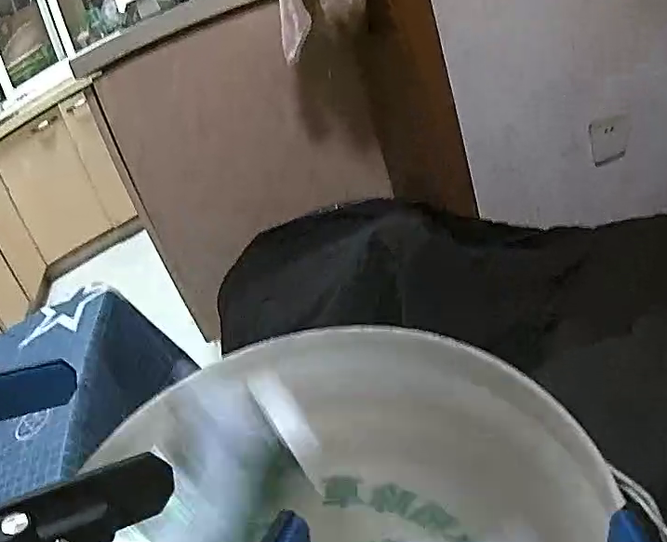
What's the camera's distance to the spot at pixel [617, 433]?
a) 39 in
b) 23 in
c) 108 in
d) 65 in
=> b) 23 in
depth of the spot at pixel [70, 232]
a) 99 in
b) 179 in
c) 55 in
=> a) 99 in
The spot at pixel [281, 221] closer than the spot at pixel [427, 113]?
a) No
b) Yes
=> a) No
